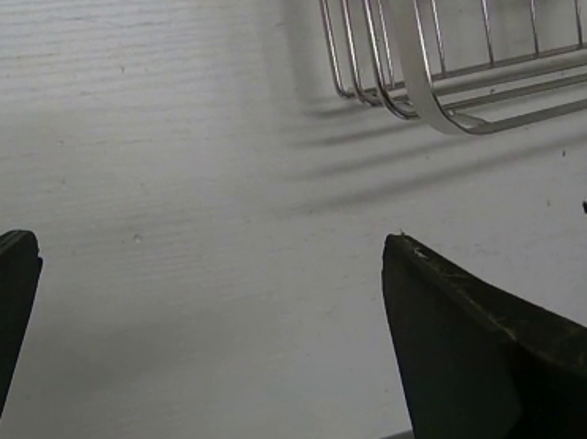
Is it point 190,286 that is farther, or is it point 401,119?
point 401,119

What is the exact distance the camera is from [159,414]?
0.303m

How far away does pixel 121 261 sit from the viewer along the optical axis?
285 millimetres

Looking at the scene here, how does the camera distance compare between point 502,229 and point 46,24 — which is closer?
point 46,24

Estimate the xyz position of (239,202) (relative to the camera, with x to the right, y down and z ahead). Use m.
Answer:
(-0.027, -0.008, 0.304)

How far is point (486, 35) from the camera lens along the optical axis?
13.73 inches

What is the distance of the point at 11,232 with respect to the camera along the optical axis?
0.139m

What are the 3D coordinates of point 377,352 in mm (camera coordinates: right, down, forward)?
(44, 72, 347)

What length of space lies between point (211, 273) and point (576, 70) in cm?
24.8

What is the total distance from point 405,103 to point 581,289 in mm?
171

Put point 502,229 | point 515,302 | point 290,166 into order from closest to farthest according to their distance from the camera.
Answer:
point 515,302
point 290,166
point 502,229

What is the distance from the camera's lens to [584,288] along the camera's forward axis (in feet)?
1.318

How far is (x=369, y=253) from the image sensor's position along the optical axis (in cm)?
33.7

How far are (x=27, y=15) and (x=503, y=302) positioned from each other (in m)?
0.234

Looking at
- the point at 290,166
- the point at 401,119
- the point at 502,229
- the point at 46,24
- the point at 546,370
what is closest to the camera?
the point at 546,370

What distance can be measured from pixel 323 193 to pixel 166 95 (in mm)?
94

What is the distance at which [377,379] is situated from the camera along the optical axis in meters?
0.350

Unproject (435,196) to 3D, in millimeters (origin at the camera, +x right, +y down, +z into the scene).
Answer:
(77, -13, 350)

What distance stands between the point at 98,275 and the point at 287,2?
0.524 ft

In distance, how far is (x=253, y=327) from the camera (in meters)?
0.317

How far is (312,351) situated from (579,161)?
200 millimetres

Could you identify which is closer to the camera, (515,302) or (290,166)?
(515,302)

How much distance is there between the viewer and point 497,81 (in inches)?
14.02
